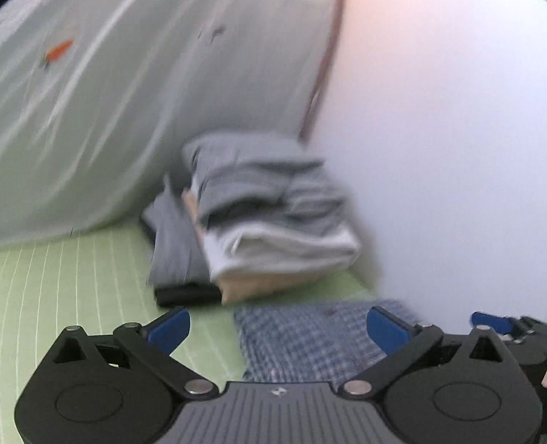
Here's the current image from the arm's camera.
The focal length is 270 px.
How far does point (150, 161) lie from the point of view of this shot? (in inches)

20.3 in.

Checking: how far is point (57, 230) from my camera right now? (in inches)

18.4 in.

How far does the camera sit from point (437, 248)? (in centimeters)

42.6 cm.

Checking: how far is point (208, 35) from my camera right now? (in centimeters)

43.5 cm.

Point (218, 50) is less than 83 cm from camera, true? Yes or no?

Yes.

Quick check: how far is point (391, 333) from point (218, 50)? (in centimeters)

55.7 cm.

